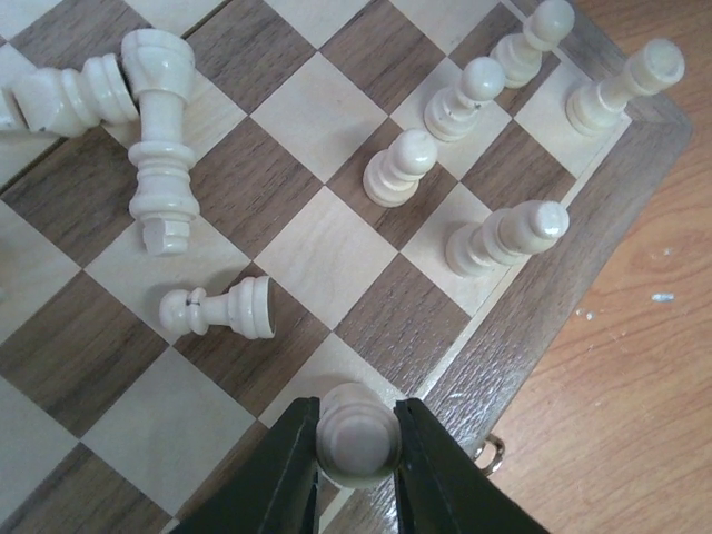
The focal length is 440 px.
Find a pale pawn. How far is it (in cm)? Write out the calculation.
Location: (394, 171)
Endpoints: (384, 150), (417, 183)
Apparent size = √((417 - 384)² + (183 - 150)²) = 47 px
Real size ≈ 1.2 cm
Distance = focal length · real size / apparent size = 440 · 1.2 / 47 = 11.2 cm
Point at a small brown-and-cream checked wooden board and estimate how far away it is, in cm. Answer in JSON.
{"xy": [129, 419], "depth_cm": 10.9}
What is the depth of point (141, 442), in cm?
10.9
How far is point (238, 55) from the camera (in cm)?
12.8
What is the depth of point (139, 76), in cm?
10.5
